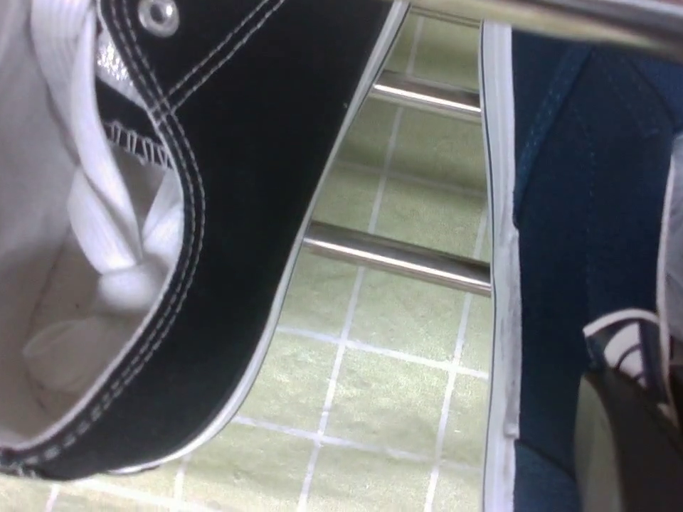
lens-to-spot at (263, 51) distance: 6.5 in
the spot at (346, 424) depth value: 10.4 in
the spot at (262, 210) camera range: 6.6 in
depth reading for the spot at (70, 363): 6.5 in
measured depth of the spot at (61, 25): 6.3 in
